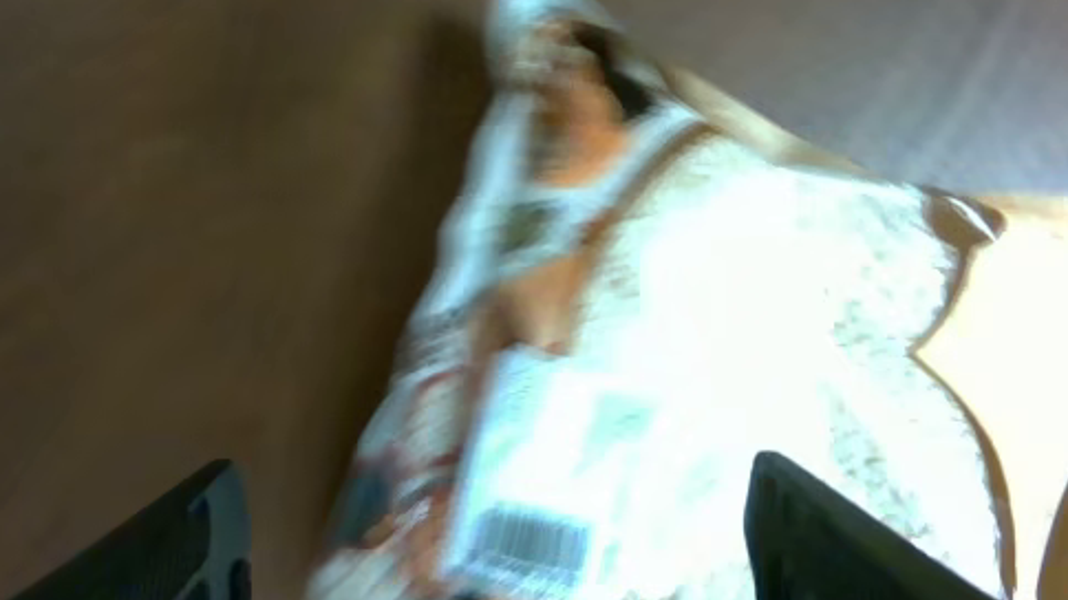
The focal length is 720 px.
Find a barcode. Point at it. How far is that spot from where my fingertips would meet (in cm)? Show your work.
Where the fingertips would meet: at (496, 494), depth ≈ 9.5 cm
Barcode: at (530, 545), depth ≈ 14.7 cm
Ahead = object depth - fingertip depth = 14.7 - 9.5 = 5.2 cm
Right of the fingertips ≈ 0.7 cm
Down from the fingertips ≈ 2.9 cm
Total distance = √(ahead² + right² + down²) = √(5.2² + 0.7² + 2.9²) = 6.0 cm
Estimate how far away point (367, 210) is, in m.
0.167
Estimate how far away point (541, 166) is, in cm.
15.4
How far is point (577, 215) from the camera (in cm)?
15.3
